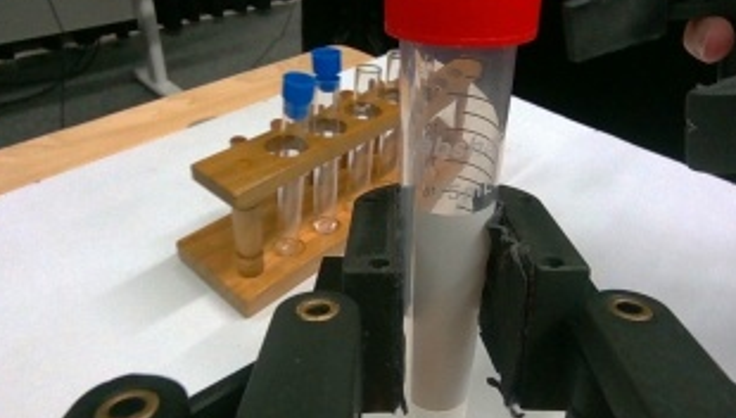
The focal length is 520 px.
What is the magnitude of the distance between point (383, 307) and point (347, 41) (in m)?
1.454

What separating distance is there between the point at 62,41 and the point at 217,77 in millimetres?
599

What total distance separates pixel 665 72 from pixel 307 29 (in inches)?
41.88

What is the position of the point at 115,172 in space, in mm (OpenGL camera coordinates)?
(-186, 27, -387)

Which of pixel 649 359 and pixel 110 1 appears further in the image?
pixel 110 1

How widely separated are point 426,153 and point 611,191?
14.96 inches

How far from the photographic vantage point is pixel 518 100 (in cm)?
52.7

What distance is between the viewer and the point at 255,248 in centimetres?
28.1

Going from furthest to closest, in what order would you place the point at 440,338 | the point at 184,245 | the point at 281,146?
the point at 184,245, the point at 281,146, the point at 440,338

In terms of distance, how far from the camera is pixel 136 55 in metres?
2.033

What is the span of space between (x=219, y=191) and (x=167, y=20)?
2.223m

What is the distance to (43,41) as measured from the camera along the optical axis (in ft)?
6.331

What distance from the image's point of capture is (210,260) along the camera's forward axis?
301 mm

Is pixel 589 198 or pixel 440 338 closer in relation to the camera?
pixel 440 338

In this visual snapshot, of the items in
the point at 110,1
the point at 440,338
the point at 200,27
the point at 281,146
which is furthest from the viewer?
the point at 200,27

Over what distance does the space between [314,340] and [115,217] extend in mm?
325

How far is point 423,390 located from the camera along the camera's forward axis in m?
0.103

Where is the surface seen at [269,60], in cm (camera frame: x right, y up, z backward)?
(-39.0, 59.0, -206.7)

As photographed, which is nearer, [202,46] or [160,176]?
[160,176]

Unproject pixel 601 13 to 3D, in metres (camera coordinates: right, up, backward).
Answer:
(0.094, 0.079, -0.202)

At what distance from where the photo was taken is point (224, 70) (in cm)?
197.1

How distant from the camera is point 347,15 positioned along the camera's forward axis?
1.403m

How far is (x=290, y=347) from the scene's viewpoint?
0.064m
